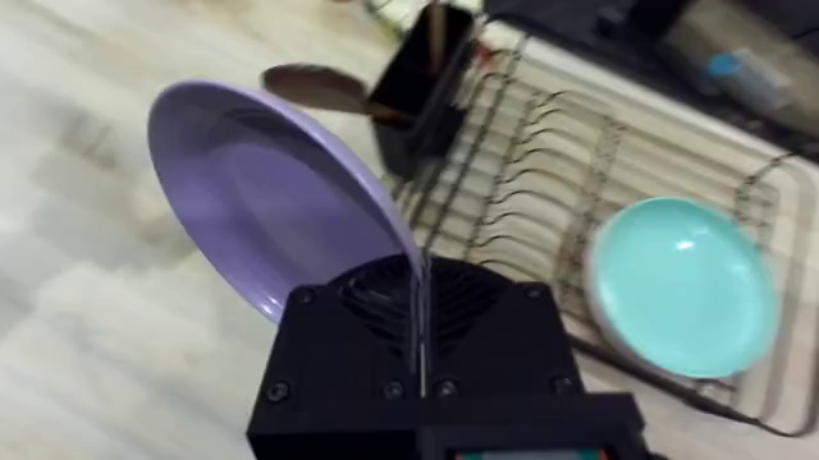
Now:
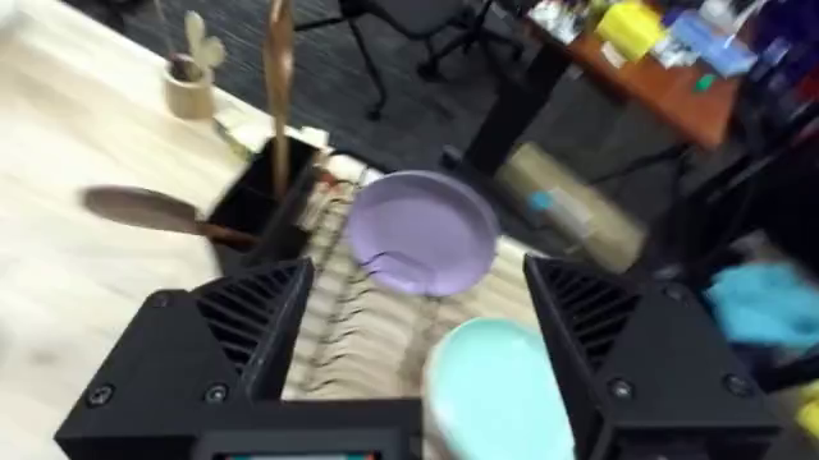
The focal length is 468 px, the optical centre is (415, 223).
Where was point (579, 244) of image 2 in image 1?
[766, 116]
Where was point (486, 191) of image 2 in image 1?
[651, 57]
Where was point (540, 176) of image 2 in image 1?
[723, 36]
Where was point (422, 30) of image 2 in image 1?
out of view
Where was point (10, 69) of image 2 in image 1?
out of view
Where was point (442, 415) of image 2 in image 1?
[605, 301]
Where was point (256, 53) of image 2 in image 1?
out of view
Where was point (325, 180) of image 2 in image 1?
[479, 53]
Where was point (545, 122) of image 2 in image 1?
out of view
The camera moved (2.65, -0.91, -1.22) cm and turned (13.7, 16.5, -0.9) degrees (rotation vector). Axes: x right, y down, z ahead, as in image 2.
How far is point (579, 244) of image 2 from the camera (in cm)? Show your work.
Match in image 1: (766, 116)
Lens distortion: small
Without the rotation = (766, 116) rotated by (-13.7, -16.5, 0.9) degrees = (584, 241)
Parallax in x = 584 - 579 = 5 px, too small to triangulate
Estimated depth ≈ 191.0 cm
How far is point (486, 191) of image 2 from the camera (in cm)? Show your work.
Match in image 1: (651, 57)
Lens distortion: small
Without the rotation = (651, 57) rotated by (-13.7, -16.5, 0.9) degrees = (493, 187)
Parallax in x = 493 - 486 = 7 px, too small to triangulate
Estimated depth ≈ 193.8 cm
